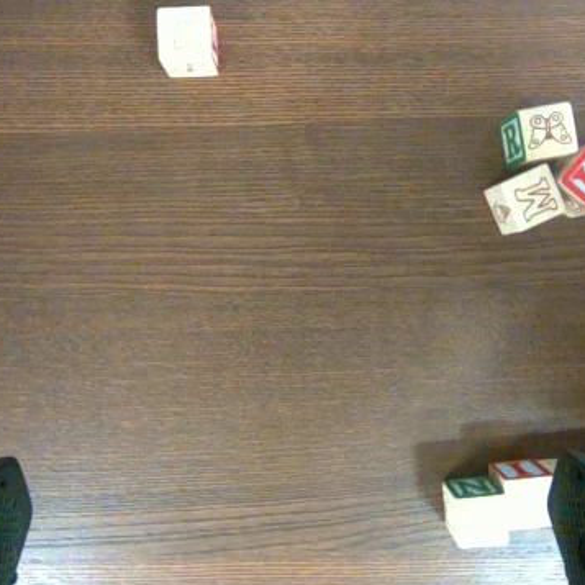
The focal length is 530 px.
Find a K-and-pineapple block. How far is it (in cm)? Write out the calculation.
Position in the image: (538, 130)
Edges: (533, 109), (543, 160)
Apparent span = sqrt((543 - 533)^2 + (160 - 109)^2) = 52 px
True span ≈ 3.0 cm
Distance = focal length * true span / apparent span = 530 * 3.0 / 52 = 30.6 cm
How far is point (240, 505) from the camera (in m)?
0.343
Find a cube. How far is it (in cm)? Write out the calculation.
Position in the image: (187, 35)
Edges: (158, 41), (217, 41)
Apparent span = 217 - 158 = 59 px
True span ≈ 3.4 cm
Distance = focal length * true span / apparent span = 530 * 3.4 / 59 = 30.5 cm
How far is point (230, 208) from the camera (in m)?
0.336
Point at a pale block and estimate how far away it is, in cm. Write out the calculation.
Position in the image: (476, 508)
Edges: (470, 476), (479, 546)
Apparent span = sqrt((479 - 470)^2 + (546 - 476)^2) = 71 px
True span ≈ 4.0 cm
Distance = focal length * true span / apparent span = 530 * 4.0 / 71 = 29.9 cm
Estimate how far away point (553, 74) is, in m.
0.331
